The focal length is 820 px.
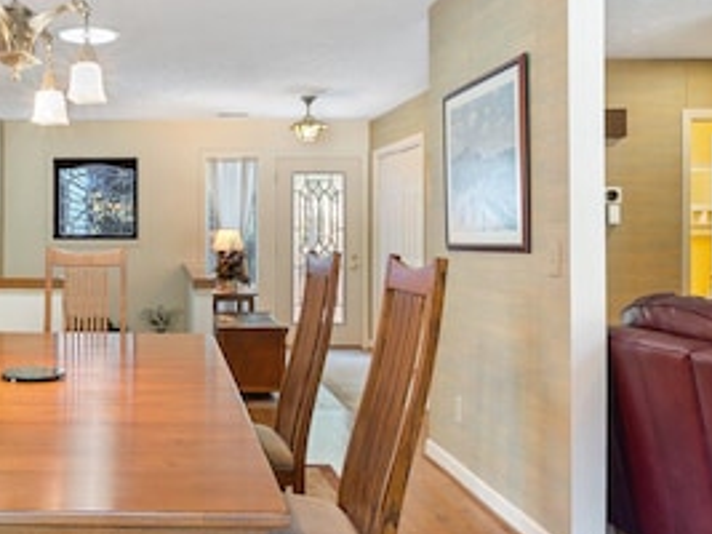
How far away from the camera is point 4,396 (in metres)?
1.94

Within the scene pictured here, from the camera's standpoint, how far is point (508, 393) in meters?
3.57

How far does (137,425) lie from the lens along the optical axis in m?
1.72

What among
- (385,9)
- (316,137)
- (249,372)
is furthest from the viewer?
(316,137)

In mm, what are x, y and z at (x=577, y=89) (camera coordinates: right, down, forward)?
(707, -602, 2985)

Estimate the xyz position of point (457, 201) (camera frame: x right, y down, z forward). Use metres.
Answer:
(0.44, -0.32, 4.10)

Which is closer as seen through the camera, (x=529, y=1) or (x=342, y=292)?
(x=529, y=1)

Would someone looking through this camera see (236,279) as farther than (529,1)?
Yes

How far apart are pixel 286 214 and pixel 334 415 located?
3.28 metres

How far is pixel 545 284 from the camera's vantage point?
320 cm

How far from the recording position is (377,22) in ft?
15.2

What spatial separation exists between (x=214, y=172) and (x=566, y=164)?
5.51 meters

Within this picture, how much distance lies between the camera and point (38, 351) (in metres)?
2.71

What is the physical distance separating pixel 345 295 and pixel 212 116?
7.33ft

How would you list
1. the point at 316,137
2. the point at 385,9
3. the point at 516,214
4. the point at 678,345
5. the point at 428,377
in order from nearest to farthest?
the point at 428,377
the point at 678,345
the point at 516,214
the point at 385,9
the point at 316,137

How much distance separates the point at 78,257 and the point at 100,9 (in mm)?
1308

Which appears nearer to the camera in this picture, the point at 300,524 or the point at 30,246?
the point at 300,524

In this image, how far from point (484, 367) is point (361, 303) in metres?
4.73

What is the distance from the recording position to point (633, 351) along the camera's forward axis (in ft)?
9.67

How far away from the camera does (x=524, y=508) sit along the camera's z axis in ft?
11.2

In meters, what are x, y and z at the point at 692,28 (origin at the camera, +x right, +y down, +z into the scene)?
(1.85, -1.38, 5.24)

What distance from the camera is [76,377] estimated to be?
2.24 m

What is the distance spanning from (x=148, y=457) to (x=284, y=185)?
271 inches
